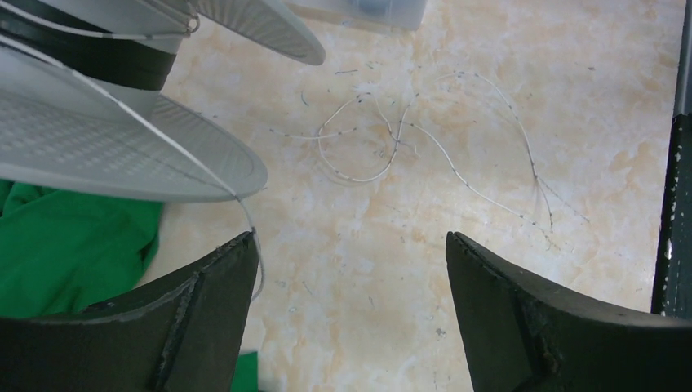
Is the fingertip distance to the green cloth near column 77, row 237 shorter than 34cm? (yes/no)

Yes

